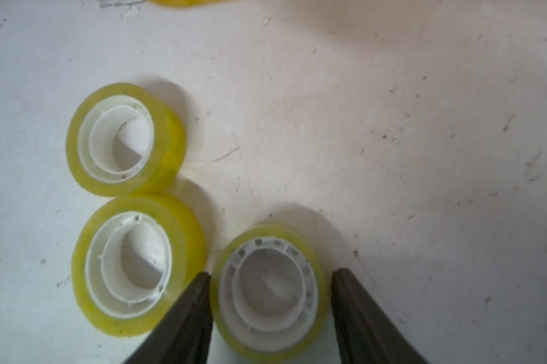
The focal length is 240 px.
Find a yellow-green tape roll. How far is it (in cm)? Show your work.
Position in the image: (266, 231)
Endpoints: (213, 318), (322, 269)
Size in pixels = sqrt((322 - 213)^2 + (318 - 269)^2) = 120 px
Actual size ≈ 4.2 cm
Distance from the camera = focal length * actual size / size in pixels = 240 * 4.2 / 120 = 8.4 cm
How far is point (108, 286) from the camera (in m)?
0.093
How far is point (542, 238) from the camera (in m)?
0.093
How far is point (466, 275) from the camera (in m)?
0.094
